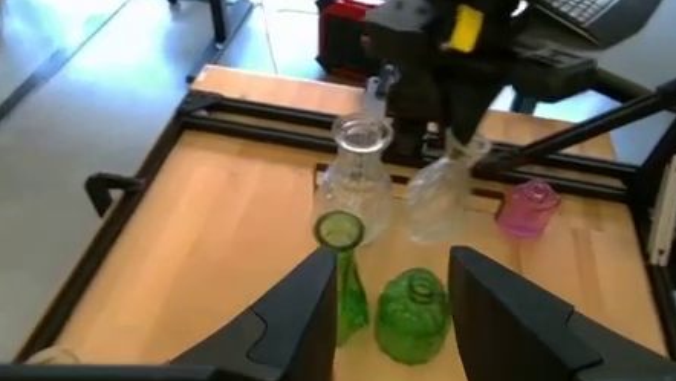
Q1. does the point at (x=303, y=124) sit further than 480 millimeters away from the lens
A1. yes

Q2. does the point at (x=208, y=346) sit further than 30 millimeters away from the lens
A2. yes

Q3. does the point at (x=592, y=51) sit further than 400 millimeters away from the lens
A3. yes

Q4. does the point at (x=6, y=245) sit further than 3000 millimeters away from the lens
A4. no

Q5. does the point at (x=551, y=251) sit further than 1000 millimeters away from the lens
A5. no

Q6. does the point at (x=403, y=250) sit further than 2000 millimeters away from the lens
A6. no

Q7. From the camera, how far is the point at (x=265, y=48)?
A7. Depth: 2479 millimeters.

